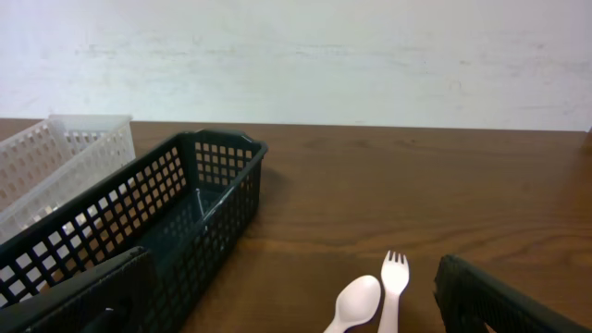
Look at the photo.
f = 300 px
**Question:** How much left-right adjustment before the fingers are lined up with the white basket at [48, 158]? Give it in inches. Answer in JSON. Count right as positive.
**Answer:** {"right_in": -12.6}

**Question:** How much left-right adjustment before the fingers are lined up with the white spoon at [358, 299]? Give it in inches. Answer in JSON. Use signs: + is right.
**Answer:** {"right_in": 2.3}

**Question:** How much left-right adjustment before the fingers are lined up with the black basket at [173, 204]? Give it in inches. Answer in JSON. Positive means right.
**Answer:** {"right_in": -6.1}

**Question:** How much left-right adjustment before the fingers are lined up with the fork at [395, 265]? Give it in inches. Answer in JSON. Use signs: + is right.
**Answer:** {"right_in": 4.0}

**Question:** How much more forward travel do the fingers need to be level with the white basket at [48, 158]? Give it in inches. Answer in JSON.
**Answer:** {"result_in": 11.1}

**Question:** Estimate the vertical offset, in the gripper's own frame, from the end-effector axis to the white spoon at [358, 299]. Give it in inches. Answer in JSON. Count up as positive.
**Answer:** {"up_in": -5.9}

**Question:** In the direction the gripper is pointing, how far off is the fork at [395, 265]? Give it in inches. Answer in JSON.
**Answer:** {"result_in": 6.3}

